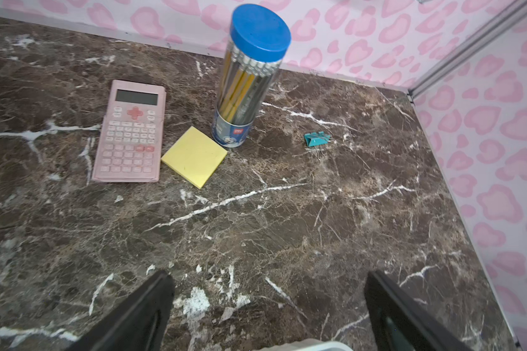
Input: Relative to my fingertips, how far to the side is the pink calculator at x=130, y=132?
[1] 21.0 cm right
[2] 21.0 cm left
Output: [2]
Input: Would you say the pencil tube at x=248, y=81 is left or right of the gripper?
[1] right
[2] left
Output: [2]
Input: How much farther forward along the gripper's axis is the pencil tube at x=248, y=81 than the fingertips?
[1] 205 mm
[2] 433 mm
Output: [1]
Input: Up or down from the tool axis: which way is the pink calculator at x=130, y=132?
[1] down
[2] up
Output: [1]
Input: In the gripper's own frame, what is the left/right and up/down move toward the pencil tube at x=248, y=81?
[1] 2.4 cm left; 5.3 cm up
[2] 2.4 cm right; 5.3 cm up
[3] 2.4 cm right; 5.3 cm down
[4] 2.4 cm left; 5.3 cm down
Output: [1]
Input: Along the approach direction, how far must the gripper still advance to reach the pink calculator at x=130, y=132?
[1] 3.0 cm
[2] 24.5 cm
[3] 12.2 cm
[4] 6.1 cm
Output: [2]
